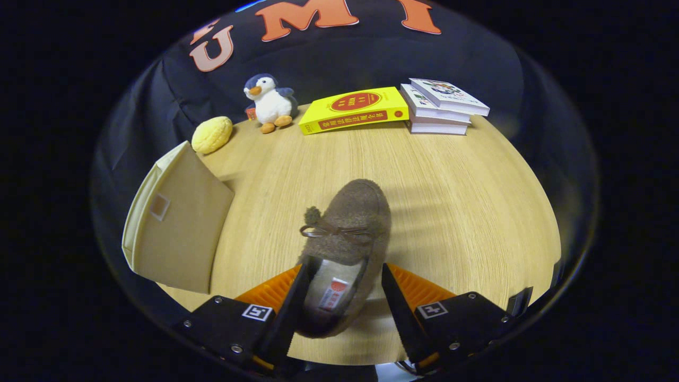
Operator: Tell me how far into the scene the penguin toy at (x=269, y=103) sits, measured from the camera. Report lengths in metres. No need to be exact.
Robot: approximately 0.40 meters
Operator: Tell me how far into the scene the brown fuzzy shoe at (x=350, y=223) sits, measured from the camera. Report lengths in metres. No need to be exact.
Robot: approximately 0.17 meters
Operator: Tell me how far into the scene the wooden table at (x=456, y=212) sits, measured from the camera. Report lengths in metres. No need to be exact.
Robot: approximately 0.23 meters
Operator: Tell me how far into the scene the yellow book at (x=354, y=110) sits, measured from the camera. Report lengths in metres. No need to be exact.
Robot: approximately 0.35 meters
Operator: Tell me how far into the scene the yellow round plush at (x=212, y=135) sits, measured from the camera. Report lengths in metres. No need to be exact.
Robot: approximately 0.43 meters
